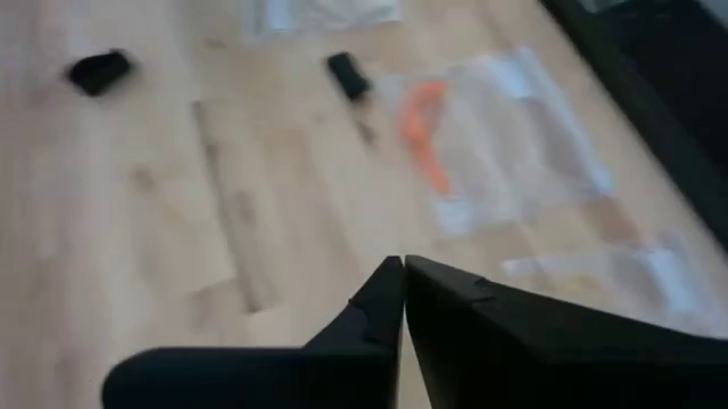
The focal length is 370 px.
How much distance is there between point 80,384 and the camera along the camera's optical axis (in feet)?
0.82

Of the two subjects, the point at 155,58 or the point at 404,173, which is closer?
the point at 404,173

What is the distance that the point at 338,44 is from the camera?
0.35 meters

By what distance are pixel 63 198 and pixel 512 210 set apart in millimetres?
364

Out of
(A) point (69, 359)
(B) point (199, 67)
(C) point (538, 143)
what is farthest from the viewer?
(B) point (199, 67)

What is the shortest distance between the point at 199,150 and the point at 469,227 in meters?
0.23

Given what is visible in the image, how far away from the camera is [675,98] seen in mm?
511

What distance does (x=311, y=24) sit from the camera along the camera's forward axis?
361 millimetres

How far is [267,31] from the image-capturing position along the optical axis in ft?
1.17

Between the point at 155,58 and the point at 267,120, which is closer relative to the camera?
the point at 267,120

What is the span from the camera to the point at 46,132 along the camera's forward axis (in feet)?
1.04

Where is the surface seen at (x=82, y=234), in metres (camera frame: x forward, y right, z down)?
(0.287, -0.223, 0.022)

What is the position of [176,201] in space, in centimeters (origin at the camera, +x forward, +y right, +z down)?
(29.7, -15.3, -0.4)

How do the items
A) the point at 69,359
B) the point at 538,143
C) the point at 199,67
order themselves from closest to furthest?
the point at 69,359
the point at 538,143
the point at 199,67

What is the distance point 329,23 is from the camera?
0.36 meters

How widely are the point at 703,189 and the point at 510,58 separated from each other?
19.2 centimetres

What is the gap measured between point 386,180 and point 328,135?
0.07 meters

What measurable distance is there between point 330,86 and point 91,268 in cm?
24.3

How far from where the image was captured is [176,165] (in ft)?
1.01

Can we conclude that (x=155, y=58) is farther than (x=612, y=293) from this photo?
Yes

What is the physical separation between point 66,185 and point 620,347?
14.95 inches

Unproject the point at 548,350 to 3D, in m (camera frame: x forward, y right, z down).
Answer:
(0.048, 0.024, 0.019)

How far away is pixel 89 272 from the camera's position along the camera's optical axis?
0.28 metres
